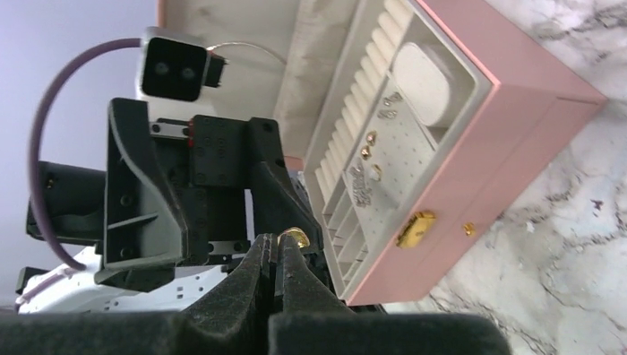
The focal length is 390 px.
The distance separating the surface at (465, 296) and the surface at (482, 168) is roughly 0.129 metres.
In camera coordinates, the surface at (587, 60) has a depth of 0.240 metres.
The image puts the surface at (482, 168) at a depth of 0.245 metres.
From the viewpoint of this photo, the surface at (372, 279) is 0.318 metres away.
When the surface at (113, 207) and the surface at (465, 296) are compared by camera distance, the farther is the surface at (465, 296).
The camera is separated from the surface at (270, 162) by 0.255 metres.
